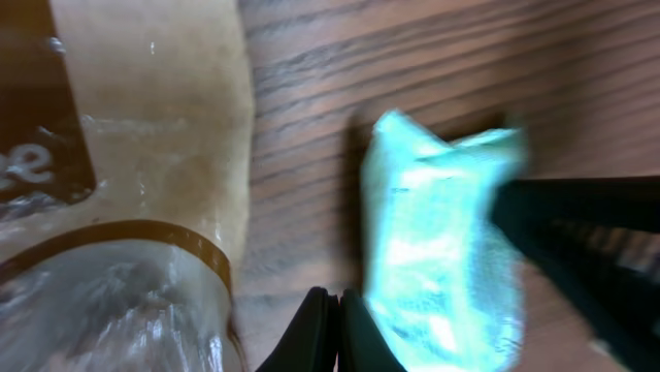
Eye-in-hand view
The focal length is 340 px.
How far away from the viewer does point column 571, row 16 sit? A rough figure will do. 5 inches
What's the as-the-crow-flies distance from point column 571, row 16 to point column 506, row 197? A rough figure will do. 3 inches
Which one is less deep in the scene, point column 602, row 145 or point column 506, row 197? point column 506, row 197
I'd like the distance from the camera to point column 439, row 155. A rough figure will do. 5 inches
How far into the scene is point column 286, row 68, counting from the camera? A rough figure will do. 4 inches
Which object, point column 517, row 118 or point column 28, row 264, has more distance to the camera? point column 517, row 118
